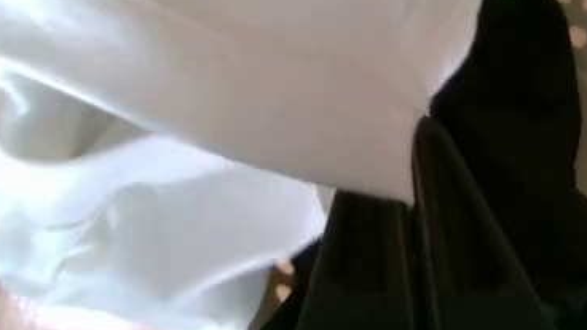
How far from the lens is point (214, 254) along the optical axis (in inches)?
7.69

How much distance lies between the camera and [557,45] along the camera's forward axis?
406 mm

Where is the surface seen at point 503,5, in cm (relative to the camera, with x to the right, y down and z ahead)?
(18.3, -13.9, 42.8)

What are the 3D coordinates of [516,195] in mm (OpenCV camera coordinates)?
(121, 17, 268)

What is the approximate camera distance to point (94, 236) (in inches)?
7.56

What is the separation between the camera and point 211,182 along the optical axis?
0.19 metres

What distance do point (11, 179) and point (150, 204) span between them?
43 millimetres

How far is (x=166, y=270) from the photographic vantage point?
0.20m

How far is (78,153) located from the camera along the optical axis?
0.570 ft

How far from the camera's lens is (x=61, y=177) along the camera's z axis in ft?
0.57

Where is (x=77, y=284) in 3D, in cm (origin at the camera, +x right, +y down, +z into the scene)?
(-7.8, 4.4, 20.2)

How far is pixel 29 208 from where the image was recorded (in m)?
0.19

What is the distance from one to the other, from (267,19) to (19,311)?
586 mm

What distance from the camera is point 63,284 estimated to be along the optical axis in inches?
7.98
